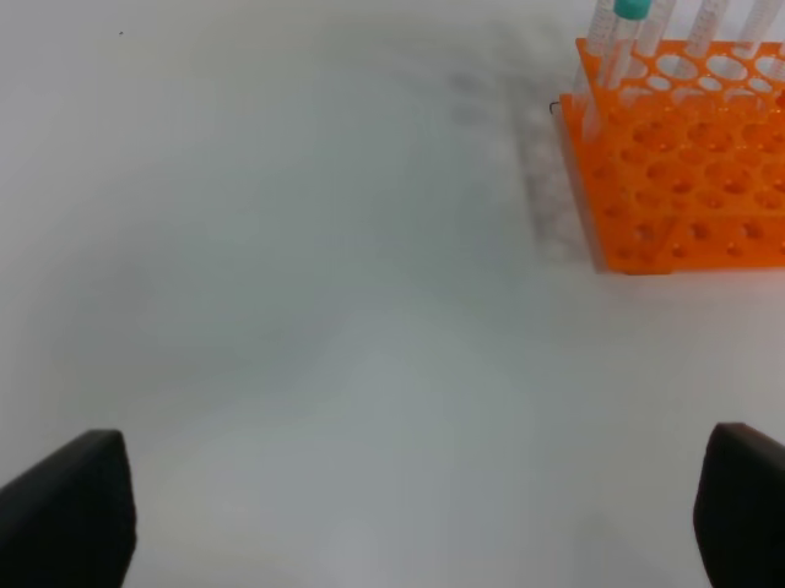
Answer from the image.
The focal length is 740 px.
How much approach distance remains between the fingertips and the rack at (686, 172), in centimeters? -> 36.3 centimeters
What lateral correction lines the TCP up with the rack at (686, 172), in centimeters? -> right by 17.9 centimeters
